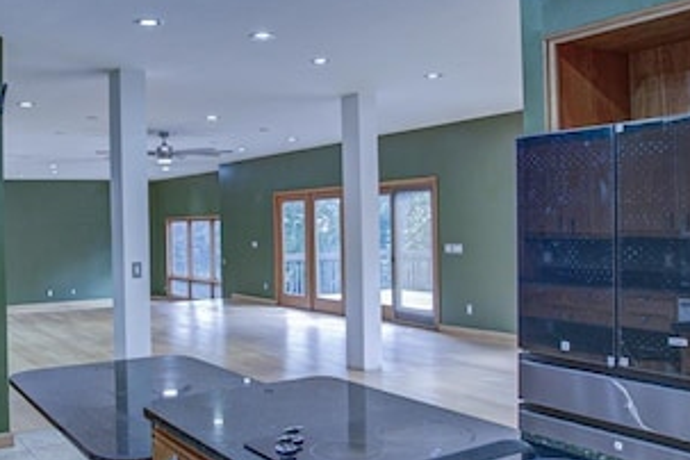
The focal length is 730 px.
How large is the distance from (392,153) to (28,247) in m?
7.64

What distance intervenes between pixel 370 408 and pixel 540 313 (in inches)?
41.5

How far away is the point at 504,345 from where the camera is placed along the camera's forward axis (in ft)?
28.5

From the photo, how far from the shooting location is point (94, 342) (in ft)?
29.3

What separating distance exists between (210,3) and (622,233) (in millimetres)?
2494

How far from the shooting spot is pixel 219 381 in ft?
9.75

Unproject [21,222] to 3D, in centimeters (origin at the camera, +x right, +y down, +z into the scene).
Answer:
(-637, -16, 1353)

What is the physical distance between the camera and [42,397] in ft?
9.02

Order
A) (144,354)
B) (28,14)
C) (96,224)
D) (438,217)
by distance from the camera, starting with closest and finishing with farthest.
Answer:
(28,14)
(144,354)
(438,217)
(96,224)

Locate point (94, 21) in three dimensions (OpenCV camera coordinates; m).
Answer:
(-1.50, -1.25, 4.15)

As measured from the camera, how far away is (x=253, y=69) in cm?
575

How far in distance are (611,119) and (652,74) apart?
26 cm

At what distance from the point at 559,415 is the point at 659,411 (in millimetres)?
404

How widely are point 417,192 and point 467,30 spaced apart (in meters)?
5.37

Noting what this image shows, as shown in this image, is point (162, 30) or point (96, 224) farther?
point (96, 224)

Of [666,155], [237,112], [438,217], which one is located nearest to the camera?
[666,155]

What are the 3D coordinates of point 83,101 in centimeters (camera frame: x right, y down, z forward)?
(-251, -123, 664)

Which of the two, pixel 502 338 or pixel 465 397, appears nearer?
pixel 465 397

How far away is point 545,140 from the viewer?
292cm

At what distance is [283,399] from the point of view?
7.46ft

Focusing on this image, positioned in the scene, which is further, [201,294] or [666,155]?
[201,294]

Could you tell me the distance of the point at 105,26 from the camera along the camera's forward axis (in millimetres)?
4260

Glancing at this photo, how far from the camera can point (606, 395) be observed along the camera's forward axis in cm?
275
